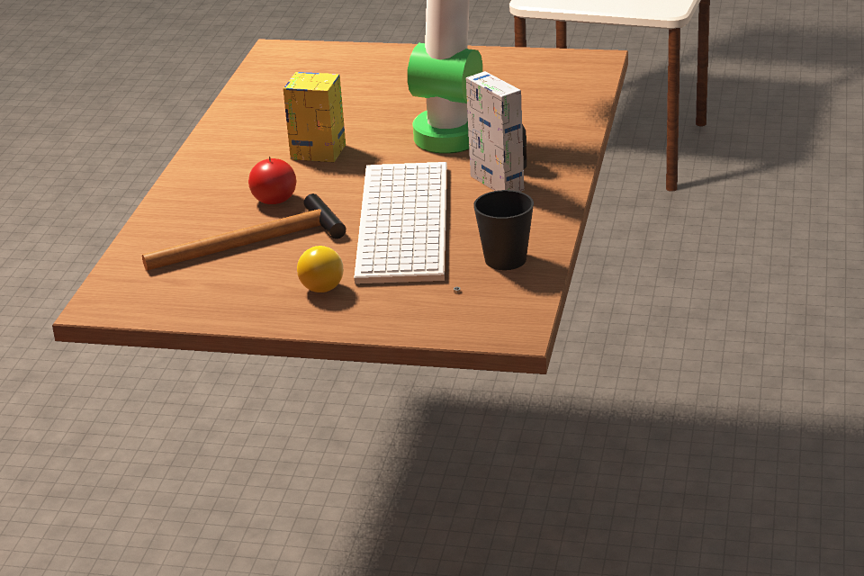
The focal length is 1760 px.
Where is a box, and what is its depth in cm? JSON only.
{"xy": [495, 132], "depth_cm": 270.6}
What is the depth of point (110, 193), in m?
4.516
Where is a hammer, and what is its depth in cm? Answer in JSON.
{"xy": [251, 235], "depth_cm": 264.4}
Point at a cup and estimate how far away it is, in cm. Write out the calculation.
Location: (504, 227)
Edge pixels: (503, 190), (503, 269)
Size in pixels = 269 - 190 = 79 px
Real size ≈ 11.8 cm
Distance = focal length · real size / size in pixels = 1760 · 11.8 / 79 = 262.9 cm
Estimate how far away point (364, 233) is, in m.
2.640
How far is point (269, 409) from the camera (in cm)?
363.4
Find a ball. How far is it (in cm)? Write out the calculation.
Location: (319, 269)
Edge pixels: (297, 269), (343, 269)
Size in pixels = 343 - 297 = 46 px
Real size ≈ 6.5 cm
Distance = focal length · real size / size in pixels = 1760 · 6.5 / 46 = 248.7 cm
